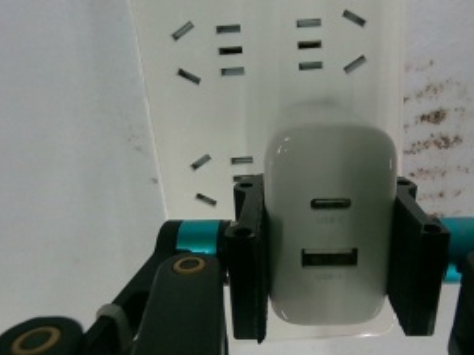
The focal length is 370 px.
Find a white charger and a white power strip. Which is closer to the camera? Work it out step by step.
White charger: at (330, 228), depth ≈ 9.2 cm
White power strip: at (265, 78), depth ≈ 12.1 cm
Compare the depths: 9.2 < 12.1
Answer: white charger
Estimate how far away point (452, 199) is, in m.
0.16
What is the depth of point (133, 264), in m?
0.17
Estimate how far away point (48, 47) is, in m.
0.14
